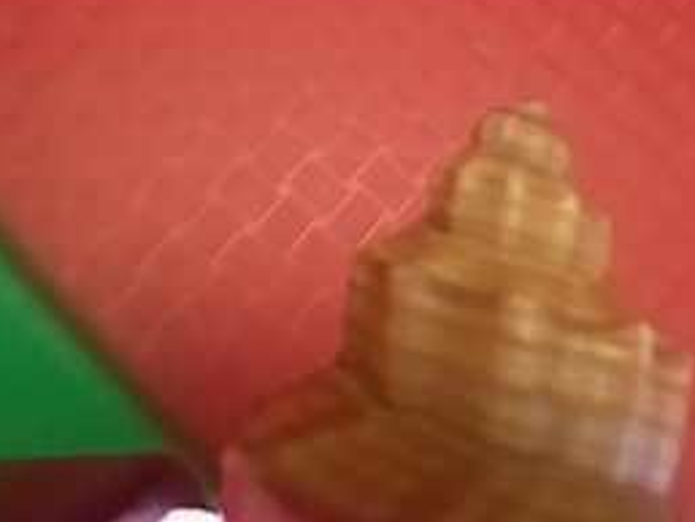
depth to the spot at pixel (22, 17):
6.4 in
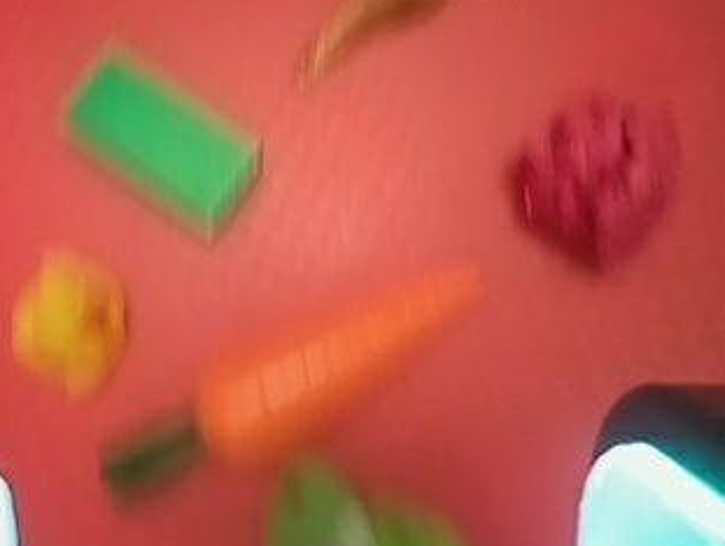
depth to the spot at pixel (486, 498):
10.3 in
